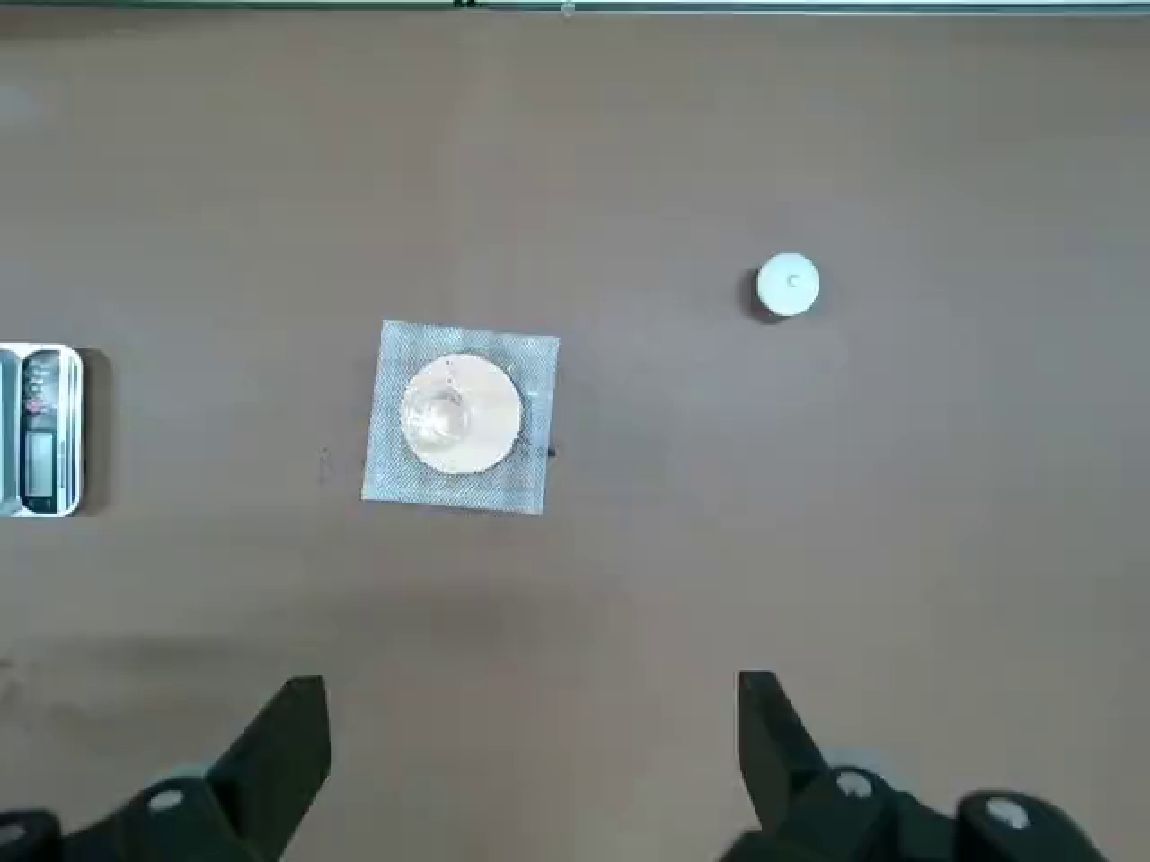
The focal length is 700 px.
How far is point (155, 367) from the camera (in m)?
0.616
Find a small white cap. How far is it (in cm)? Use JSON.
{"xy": [787, 286], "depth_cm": 58.5}
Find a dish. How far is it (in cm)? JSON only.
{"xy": [460, 415], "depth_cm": 47.9}
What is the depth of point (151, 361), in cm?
61.6
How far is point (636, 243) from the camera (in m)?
0.618
